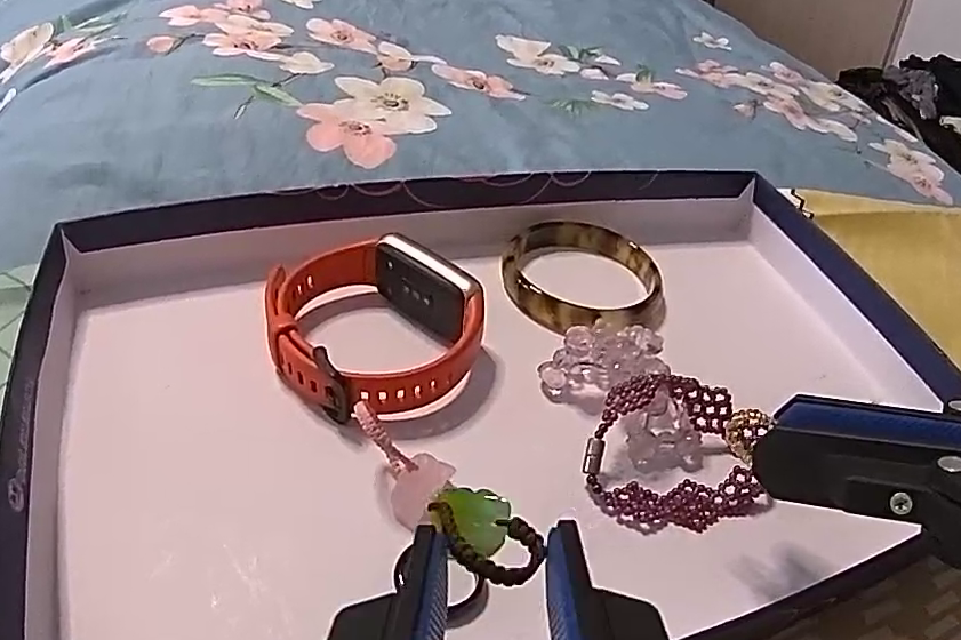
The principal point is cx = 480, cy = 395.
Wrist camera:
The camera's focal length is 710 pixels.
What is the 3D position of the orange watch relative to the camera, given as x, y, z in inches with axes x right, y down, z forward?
(-1.0, -1.1, 9.0)
